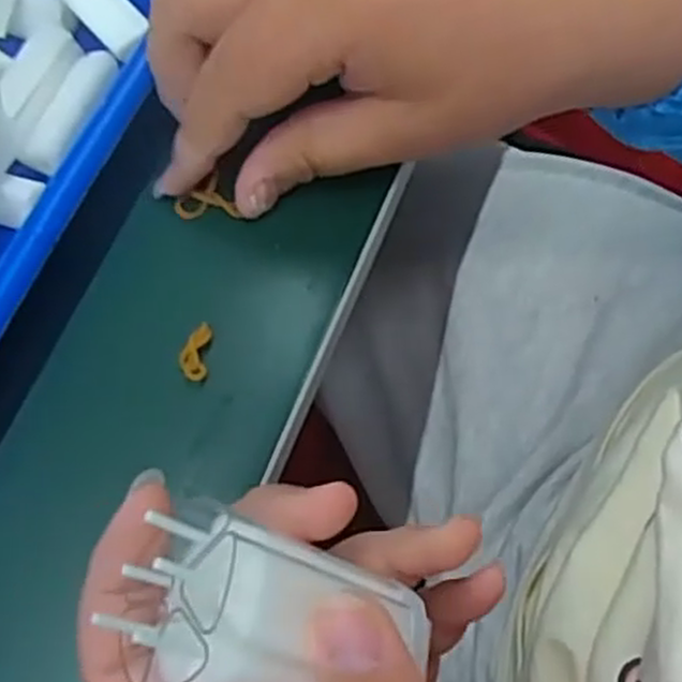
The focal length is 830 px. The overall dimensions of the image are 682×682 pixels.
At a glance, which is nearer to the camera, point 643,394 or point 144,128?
point 144,128

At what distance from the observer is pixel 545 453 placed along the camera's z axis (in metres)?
0.393

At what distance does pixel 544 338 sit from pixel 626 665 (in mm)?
189

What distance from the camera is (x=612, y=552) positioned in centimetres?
28.7

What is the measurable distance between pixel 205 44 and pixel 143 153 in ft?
0.145

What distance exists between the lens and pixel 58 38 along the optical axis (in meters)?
0.299

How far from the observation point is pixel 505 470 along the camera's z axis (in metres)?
0.405

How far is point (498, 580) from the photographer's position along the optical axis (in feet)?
0.686

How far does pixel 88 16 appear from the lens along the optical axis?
0.297m

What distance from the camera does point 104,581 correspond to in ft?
0.598

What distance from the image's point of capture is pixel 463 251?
0.444 meters

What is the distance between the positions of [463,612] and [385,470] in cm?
26.2

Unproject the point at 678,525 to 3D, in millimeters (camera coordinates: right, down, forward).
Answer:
(80, 44, 196)

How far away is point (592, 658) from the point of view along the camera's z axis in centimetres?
26.6

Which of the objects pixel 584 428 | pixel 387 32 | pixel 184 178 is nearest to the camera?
pixel 387 32

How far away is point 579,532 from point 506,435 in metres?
0.111

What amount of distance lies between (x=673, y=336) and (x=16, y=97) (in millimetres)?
298

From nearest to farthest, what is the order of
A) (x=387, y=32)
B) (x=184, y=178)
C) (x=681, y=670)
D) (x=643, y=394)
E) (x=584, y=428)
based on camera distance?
(x=681, y=670) → (x=387, y=32) → (x=184, y=178) → (x=643, y=394) → (x=584, y=428)

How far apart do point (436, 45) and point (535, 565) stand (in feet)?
0.675

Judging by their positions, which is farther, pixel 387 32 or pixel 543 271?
pixel 543 271

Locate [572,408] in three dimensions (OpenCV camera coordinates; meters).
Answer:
(0.109, 0.032, 0.392)

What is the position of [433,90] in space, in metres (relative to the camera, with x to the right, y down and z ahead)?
(0.027, -0.074, 0.252)

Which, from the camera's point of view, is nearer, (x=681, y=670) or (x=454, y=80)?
(x=681, y=670)
